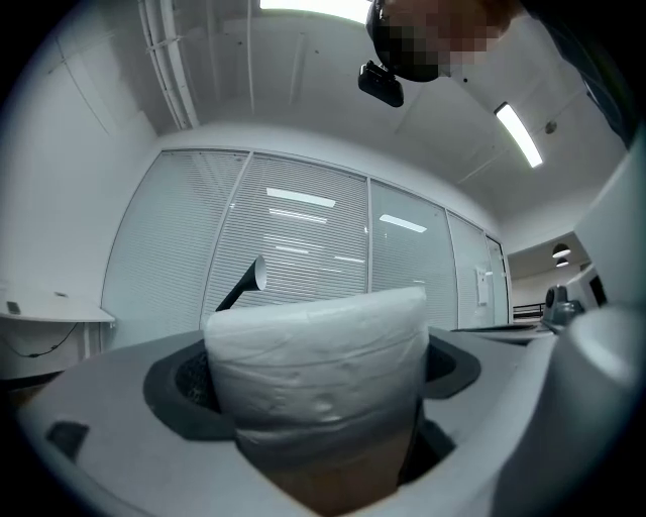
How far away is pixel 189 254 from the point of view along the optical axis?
797 millimetres

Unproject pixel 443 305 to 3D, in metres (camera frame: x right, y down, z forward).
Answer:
(1.098, 0.441, 1.138)

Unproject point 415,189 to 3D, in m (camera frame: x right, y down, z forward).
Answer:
(1.011, -0.742, 1.436)

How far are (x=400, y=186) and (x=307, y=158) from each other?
0.943 meters

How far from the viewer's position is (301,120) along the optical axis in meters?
1.339

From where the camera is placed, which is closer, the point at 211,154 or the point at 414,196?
the point at 211,154

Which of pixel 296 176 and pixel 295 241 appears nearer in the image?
pixel 295 241

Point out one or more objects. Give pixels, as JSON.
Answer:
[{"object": "tissue pack", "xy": [316, 373]}]

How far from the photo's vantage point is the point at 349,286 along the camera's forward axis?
1.001 m

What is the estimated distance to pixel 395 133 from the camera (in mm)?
1716

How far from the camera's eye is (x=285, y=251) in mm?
959

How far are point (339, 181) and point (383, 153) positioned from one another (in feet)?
2.622

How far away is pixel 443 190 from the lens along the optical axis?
161.2 centimetres

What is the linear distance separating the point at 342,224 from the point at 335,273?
371 millimetres

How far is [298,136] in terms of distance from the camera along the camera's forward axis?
1252mm

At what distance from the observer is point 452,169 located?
1.900m

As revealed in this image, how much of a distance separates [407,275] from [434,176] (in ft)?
5.207
